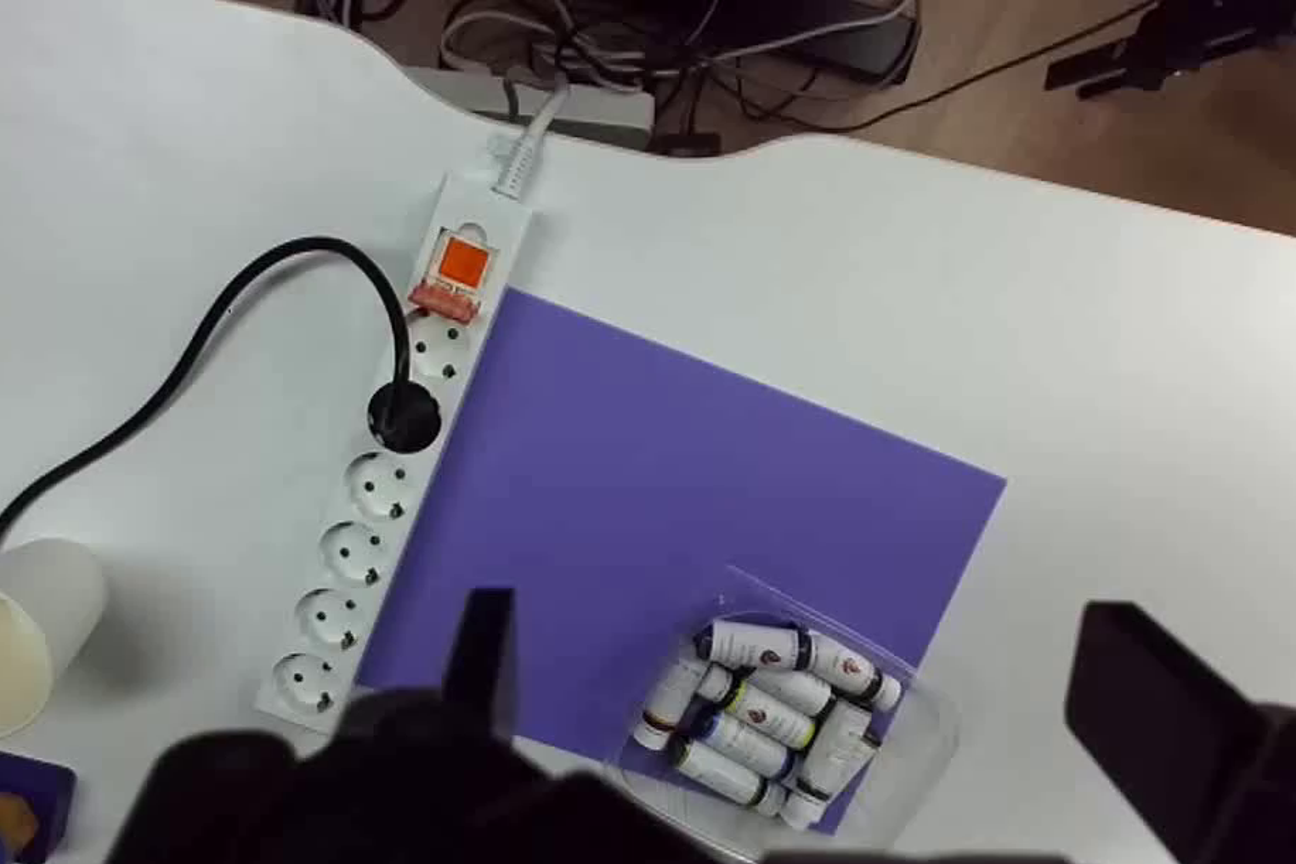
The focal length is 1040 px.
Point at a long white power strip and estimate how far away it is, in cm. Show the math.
Position in the image: (345, 574)
Opposite edges: (285, 719), (493, 188)
Size in pixels = √((493 − 285)² + (719 − 188)²) = 570 px
Real size ≈ 32.2 cm
Distance = focal length × real size / size in pixels = 1040 × 32.2 / 570 = 58.8 cm
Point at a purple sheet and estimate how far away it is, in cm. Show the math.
Position in the image: (640, 471)
Opposite edges: (612, 758), (756, 383)
Size in pixels = √((756 − 612)² + (758 − 383)²) = 402 px
Real size ≈ 25.0 cm
Distance = focal length × real size / size in pixels = 1040 × 25.0 / 402 = 64.7 cm
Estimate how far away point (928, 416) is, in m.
0.614
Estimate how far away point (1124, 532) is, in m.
0.641
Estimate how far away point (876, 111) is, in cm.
127.5
